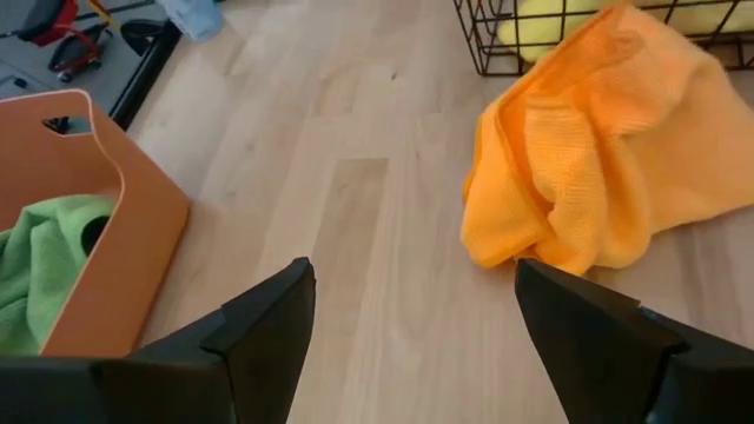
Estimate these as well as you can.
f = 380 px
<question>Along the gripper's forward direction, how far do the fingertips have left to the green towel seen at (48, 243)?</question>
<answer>6.6 inches</answer>
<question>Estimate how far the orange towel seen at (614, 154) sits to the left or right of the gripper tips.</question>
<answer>4.0 inches right</answer>
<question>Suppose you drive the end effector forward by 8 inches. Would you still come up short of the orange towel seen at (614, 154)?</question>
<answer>No</answer>
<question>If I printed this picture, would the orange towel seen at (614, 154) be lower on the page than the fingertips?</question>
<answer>No</answer>
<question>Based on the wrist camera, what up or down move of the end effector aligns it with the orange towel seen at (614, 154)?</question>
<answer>0.8 inches up</answer>
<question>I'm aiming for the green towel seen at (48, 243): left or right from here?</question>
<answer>Left</answer>
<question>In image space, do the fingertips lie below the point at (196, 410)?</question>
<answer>No</answer>
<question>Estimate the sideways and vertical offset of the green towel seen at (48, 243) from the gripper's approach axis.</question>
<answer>10.5 inches left, then 2.5 inches down</answer>
